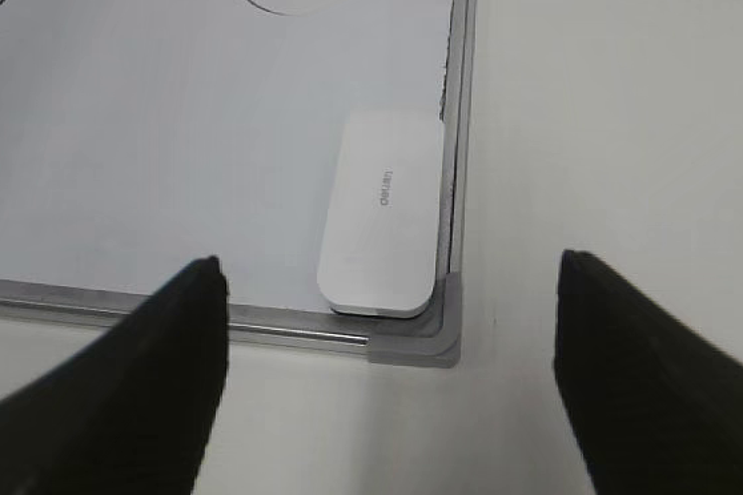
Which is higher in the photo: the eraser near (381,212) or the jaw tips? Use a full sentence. In the photo, the eraser near (381,212) appears higher than the jaw tips.
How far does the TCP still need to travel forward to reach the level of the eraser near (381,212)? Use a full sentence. The approach-axis offset between the TCP and the eraser near (381,212) is 0.211 meters.
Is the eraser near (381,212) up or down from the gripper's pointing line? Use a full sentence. In the end effector's frame, pointing straight at the eraser near (381,212) requires the gripper to move down.
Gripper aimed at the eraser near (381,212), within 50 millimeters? No.
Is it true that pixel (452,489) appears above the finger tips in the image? No.
